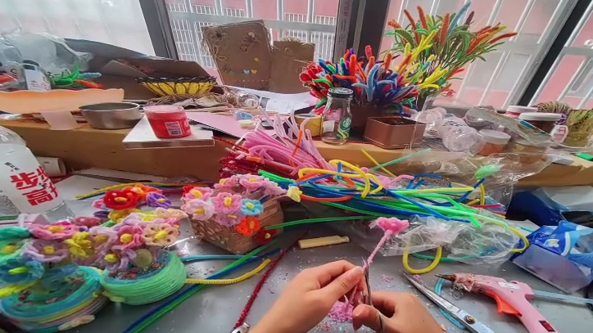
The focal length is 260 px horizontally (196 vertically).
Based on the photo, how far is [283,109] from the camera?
80.6 centimetres

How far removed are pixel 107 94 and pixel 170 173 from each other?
0.244 m

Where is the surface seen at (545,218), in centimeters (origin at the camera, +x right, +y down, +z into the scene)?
(52.9, 14.4, 46.5)

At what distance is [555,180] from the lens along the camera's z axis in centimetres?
49.6

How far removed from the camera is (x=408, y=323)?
18.3cm

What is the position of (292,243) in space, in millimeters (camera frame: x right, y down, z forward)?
(-5, 164, 394)

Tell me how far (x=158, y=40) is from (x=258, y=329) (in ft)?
3.970

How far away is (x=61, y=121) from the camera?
587 millimetres

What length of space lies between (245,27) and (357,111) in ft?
2.293

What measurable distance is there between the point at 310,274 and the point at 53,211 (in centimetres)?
41.9

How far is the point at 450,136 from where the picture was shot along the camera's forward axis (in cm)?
49.8

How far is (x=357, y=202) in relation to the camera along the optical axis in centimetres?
38.6

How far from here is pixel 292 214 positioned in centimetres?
49.4

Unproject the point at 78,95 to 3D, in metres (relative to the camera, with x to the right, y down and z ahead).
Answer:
(-0.408, -0.171, 0.599)

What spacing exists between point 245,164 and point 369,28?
84.4 cm

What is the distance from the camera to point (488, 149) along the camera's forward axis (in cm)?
49.7

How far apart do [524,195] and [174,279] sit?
696 mm

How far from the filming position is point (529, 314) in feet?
0.785
